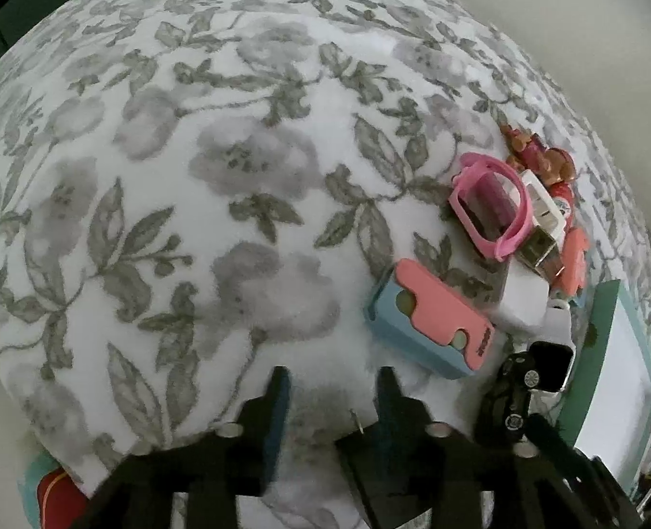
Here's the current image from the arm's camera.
Need depth of the pink-blue case seen at (429, 325) from the camera. Report lengths in m.

0.141

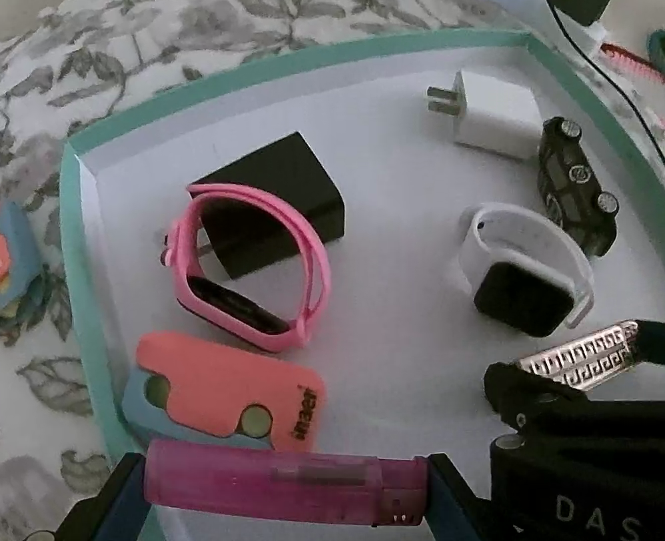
Need depth of the coral-and-blue case seen at (231, 397) from the camera. Report lengths in m.

0.127

